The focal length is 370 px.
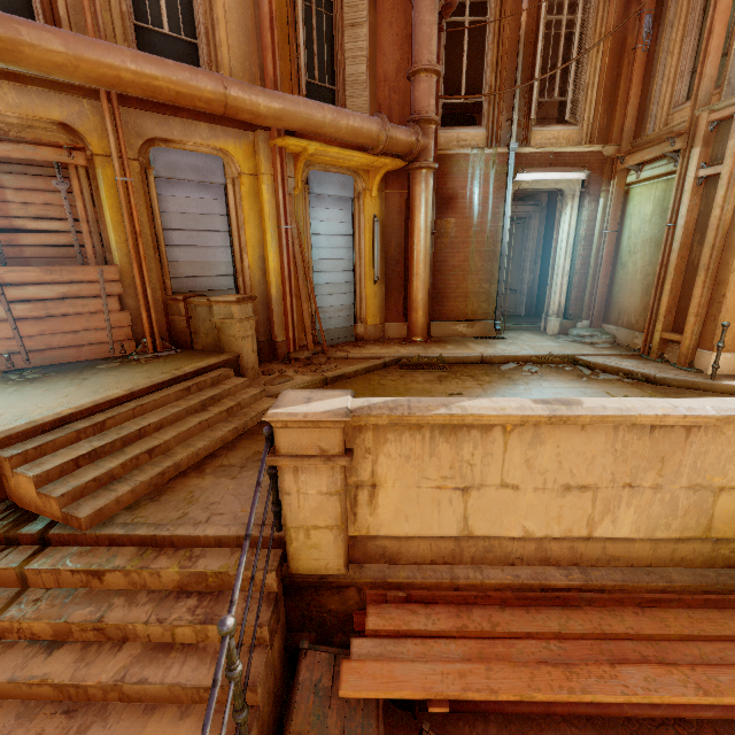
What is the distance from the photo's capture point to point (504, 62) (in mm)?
8297

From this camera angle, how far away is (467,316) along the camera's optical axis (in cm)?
984

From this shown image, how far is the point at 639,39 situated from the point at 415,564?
36.7 ft

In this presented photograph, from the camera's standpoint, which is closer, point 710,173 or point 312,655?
point 312,655

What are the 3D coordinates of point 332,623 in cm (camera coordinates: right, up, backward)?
(-31, -228, -327)

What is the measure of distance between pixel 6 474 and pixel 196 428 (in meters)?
1.74

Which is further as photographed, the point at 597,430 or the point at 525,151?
the point at 525,151

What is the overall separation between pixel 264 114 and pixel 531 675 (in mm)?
7626

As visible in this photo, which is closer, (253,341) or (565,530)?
(565,530)

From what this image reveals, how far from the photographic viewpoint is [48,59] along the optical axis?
4328mm

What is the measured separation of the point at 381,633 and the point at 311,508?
3.67 ft

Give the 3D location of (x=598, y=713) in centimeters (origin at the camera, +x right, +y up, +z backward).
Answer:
(206, -307, -326)

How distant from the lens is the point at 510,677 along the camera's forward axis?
8.33 feet

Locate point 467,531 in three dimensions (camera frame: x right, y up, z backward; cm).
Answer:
(84, -137, -308)

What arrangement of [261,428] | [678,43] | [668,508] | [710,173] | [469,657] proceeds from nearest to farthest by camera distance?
[469,657] → [668,508] → [261,428] → [710,173] → [678,43]

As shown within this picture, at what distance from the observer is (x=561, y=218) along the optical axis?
9523mm

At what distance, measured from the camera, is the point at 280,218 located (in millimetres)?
7125

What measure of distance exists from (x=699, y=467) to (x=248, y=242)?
24.2 feet

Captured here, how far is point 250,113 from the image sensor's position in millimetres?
5836

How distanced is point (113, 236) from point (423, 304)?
635cm

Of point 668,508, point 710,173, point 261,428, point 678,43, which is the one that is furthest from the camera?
point 678,43

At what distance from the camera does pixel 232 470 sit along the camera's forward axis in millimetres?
4129

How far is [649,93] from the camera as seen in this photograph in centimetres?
817
